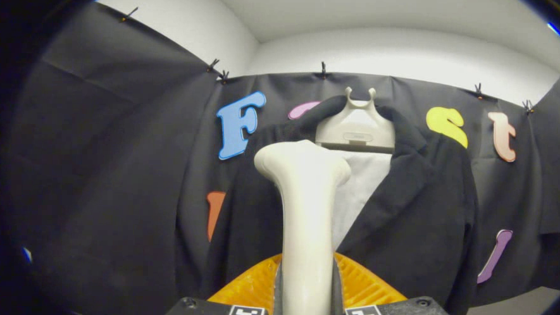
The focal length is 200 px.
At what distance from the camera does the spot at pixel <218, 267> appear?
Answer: 279 mm
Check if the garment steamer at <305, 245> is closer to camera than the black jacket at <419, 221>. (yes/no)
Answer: yes
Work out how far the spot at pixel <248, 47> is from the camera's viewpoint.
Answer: 1720 mm
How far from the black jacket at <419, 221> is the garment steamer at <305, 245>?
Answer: 188 mm
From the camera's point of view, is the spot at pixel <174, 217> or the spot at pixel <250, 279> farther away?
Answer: the spot at pixel <174, 217>
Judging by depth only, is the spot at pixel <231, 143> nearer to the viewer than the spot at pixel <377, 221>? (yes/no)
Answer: no
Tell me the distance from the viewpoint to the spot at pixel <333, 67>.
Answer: 1129 mm
